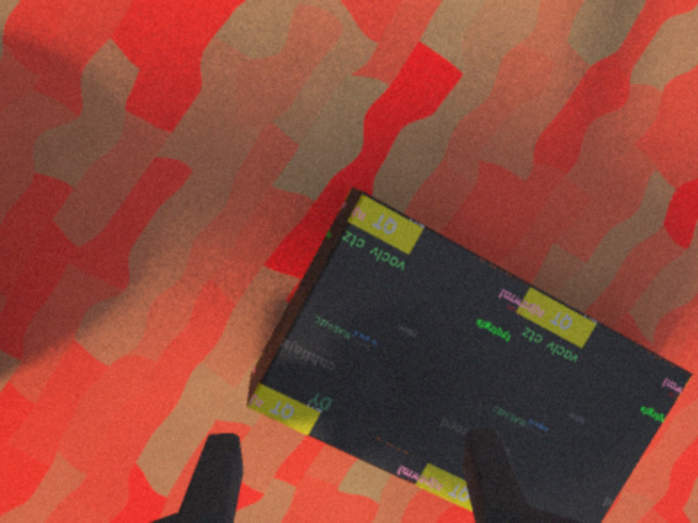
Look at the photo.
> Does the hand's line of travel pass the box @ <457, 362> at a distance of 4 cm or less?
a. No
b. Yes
b
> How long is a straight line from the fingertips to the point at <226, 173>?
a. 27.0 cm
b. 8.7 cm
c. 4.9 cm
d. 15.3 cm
b
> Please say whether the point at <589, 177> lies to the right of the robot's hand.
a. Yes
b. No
a
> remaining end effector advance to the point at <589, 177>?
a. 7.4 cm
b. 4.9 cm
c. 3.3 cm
a
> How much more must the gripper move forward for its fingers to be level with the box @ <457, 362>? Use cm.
2.7 cm
